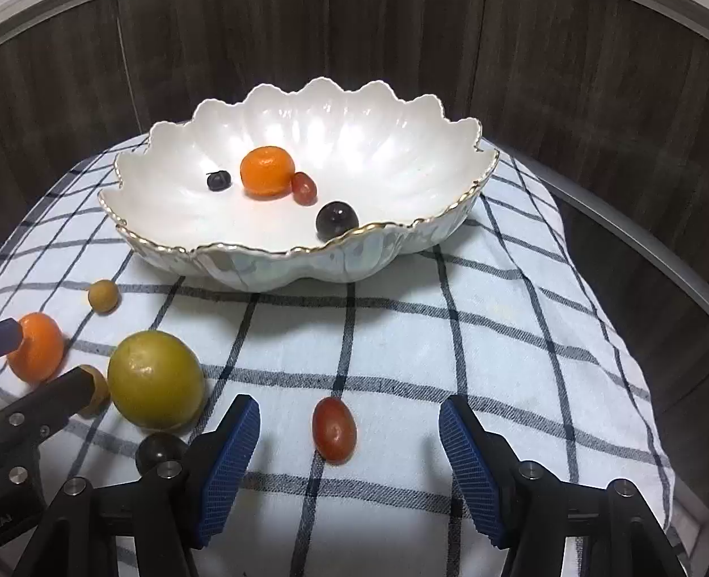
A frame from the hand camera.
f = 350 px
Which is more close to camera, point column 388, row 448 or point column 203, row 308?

Point column 388, row 448.

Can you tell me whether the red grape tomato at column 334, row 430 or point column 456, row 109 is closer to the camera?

The red grape tomato at column 334, row 430.

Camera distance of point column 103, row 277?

22.0 centimetres.

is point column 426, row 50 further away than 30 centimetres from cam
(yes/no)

Yes.

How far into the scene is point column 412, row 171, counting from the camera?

29.1 centimetres.

